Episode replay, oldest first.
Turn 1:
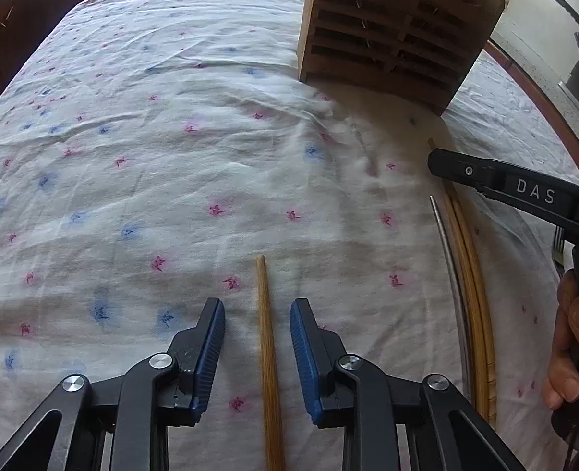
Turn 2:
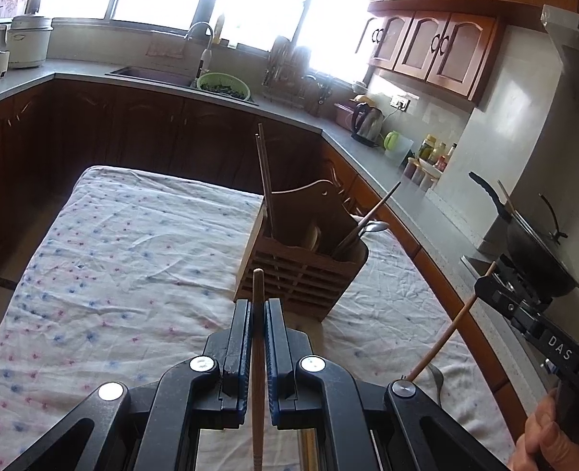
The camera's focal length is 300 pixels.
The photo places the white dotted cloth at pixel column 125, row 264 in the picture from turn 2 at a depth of 37.1 centimeters.
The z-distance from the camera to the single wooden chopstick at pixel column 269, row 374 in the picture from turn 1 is 11.4 centimeters.
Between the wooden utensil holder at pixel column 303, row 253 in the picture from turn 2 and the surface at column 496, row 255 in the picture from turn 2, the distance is 97.1 centimeters.
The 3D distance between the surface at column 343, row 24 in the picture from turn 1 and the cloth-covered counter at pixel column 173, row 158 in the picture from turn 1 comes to 15.3 centimeters.
